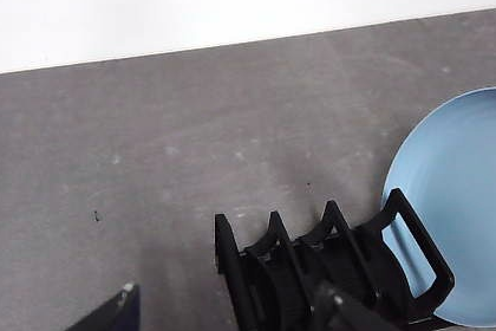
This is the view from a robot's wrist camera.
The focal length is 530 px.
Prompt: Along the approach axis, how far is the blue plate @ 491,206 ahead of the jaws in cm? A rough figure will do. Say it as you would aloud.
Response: Thirty-two centimetres.

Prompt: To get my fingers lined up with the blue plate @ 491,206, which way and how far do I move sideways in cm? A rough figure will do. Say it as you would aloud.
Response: Twenty-three centimetres to the right.

